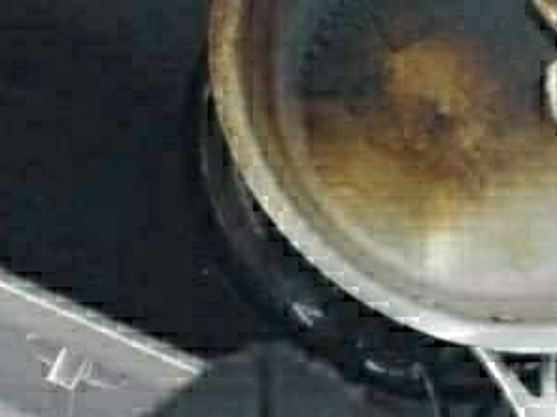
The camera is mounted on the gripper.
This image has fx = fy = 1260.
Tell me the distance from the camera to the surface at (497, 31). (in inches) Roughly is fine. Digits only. 20
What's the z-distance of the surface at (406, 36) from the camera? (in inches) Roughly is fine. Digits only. 20
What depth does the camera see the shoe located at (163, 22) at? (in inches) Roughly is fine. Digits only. No shoe in view
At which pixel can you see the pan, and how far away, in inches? (484, 95), 20 in
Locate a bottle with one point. No bottle in view
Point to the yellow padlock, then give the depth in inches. No yellow padlock visible
